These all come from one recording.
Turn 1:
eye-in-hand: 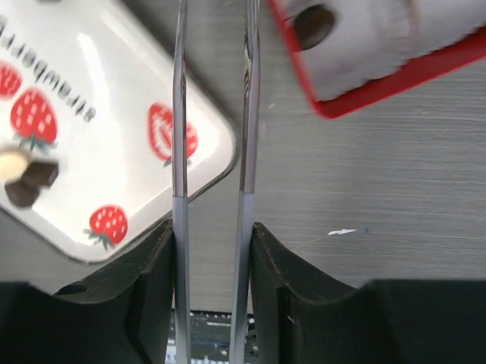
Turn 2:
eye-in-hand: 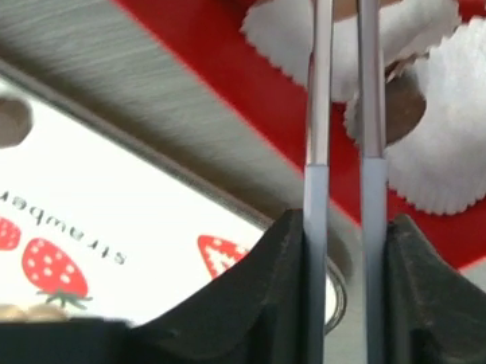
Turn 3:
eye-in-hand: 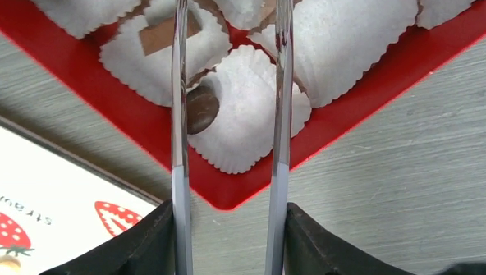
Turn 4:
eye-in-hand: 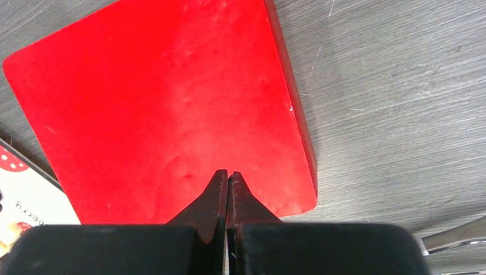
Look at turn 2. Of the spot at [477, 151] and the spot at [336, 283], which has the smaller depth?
the spot at [477, 151]
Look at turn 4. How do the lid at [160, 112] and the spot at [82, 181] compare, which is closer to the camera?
the lid at [160, 112]
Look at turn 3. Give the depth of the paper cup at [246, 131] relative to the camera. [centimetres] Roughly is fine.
about 27 centimeters
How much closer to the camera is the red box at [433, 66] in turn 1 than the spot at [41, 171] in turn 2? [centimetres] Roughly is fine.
12 centimeters
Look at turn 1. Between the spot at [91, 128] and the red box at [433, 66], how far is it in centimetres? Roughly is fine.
about 29 centimeters
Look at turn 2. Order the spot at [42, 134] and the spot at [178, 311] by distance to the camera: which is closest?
the spot at [178, 311]
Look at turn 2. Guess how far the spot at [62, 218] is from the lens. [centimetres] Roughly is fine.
about 38 centimeters
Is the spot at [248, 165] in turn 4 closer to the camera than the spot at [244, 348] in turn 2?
no
